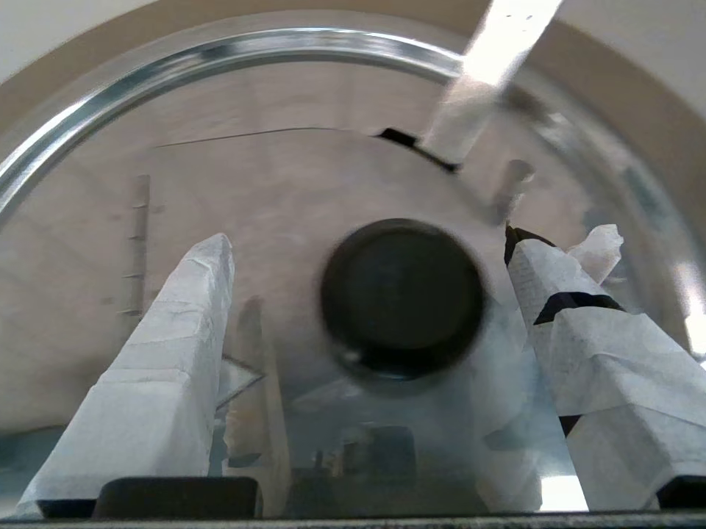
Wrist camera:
Prompt: How far into the scene is the spot at pixel (26, 65), counting from the camera?
Response: Maybe 7.3 inches.

Prompt: In this image, is the spot at pixel (624, 107) over 8.5 inches away from the camera?
Response: no

Prompt: From the camera's point of view, which is nearer: the spot at pixel (642, 63) or the spot at pixel (63, 128)?
Response: The spot at pixel (63, 128), it seems.

Prompt: How far away from the viewer does the spot at pixel (410, 61) sit?
Response: Roughly 6.8 inches.

Prompt: need distance the spot at pixel (26, 65) to the spot at pixel (410, 61)
Response: It comes to 6.1 inches.

Prompt: depth of the spot at pixel (327, 37)
Response: I'd estimate 6.9 inches.

